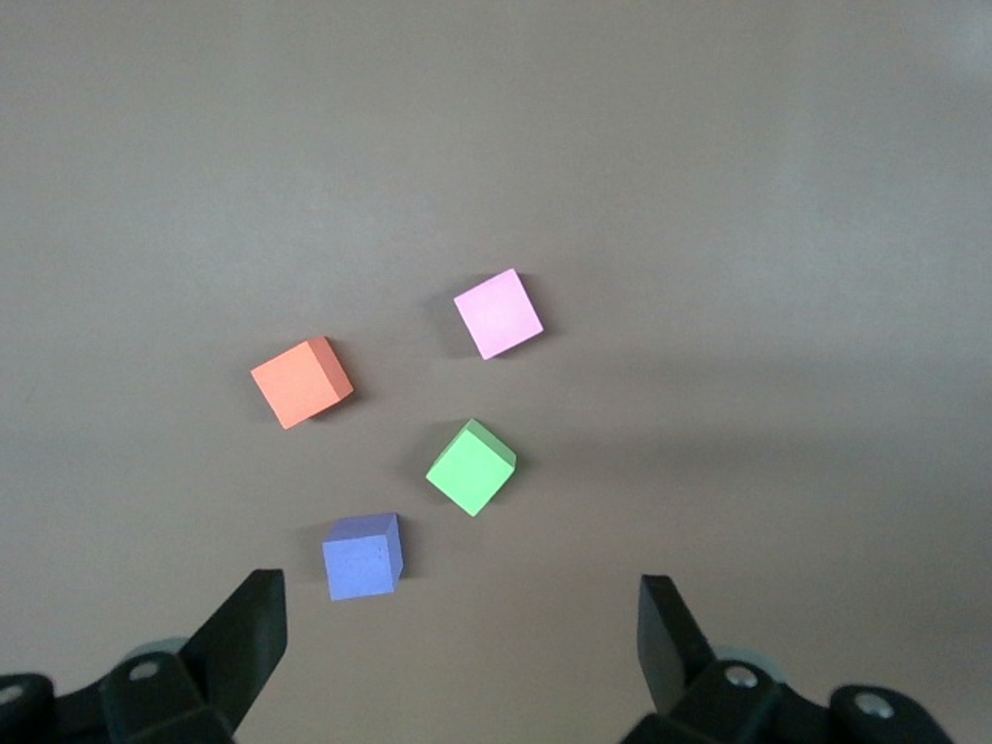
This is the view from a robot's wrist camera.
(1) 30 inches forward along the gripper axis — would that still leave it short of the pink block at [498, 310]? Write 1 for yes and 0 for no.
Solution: 0
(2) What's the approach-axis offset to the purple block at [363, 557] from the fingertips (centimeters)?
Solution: 39.6 centimeters.
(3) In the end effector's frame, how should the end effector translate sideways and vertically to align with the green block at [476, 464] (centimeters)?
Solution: Left by 1.3 centimeters, then down by 5.2 centimeters.
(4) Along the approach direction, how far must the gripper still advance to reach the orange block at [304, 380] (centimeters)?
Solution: 38.7 centimeters.
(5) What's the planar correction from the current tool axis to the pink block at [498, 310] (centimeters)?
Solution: Right by 0.7 centimeters, then up by 9.0 centimeters.
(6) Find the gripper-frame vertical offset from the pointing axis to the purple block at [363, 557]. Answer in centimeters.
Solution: Down by 14.3 centimeters.
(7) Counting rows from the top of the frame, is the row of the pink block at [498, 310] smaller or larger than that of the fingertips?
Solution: Smaller.
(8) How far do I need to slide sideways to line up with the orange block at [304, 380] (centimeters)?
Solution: Left by 16.9 centimeters.
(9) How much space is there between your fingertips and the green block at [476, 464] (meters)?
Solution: 0.395 meters.
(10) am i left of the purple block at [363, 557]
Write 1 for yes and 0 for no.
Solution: 0
